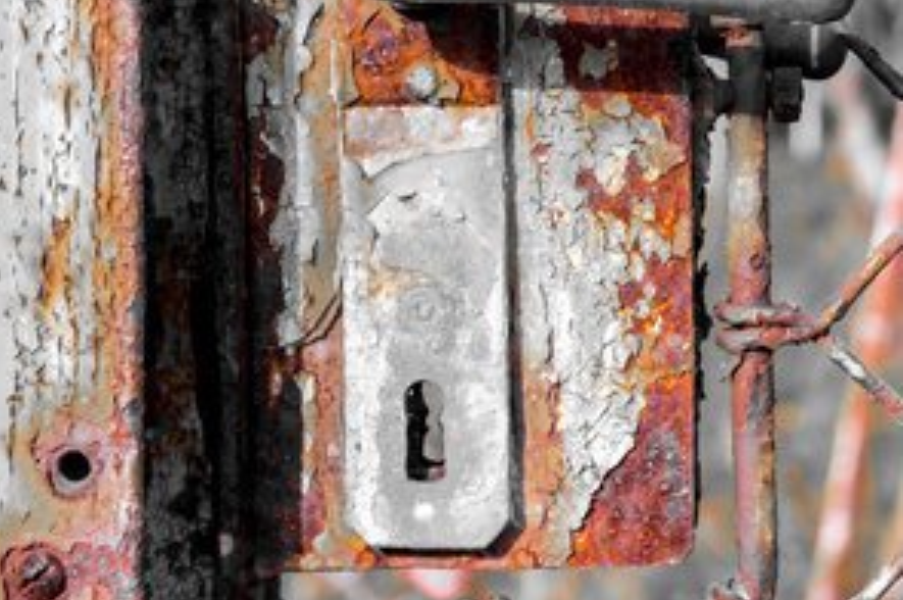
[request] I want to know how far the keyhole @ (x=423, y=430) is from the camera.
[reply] 675 mm
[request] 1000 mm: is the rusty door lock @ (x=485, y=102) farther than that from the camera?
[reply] no
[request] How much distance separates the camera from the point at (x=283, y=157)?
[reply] 676 mm
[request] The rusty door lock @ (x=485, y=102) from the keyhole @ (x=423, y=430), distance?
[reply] 83 mm
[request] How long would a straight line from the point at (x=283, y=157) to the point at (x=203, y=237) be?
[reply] 28 mm
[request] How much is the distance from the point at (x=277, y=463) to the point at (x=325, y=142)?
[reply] 79 mm
